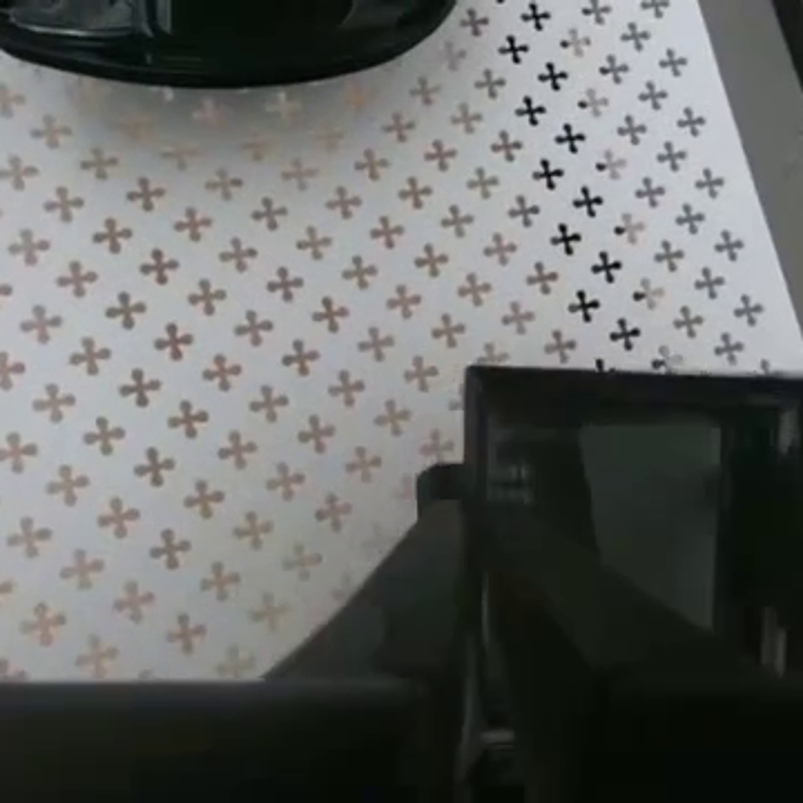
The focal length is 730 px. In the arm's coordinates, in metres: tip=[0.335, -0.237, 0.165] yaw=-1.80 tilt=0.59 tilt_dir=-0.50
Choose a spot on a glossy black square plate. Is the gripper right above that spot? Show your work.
Glossy black square plate: at (652, 525)
Spot straight below the gripper: (429, 538)
Error right in the picture ≈ 0.028 m
Error up in the picture ≈ 0.001 m
Picture right, in the arm's axes = (cos(yaw), sin(yaw)) = (cos(-1.80), sin(-1.80)) = (-0.227, -0.974)
Picture up, in the arm's axes = (-sin(yaw), cos(yaw)) = (0.974, -0.227)
Move = error right · picture right + error up · picture up = 0.028 · (-0.227, -0.974) + 0.001 · (0.974, -0.227) = (-0.005, -0.027) m
Goal = tip + move = (0.335, -0.237) + (-0.005, -0.027) = (0.330, -0.264) m
Length of the move = √((-0.005)² + (-0.027)²) = 0.027 m
Lined up (within 0.02 m)? 0.027 ≥ 0.02, so no
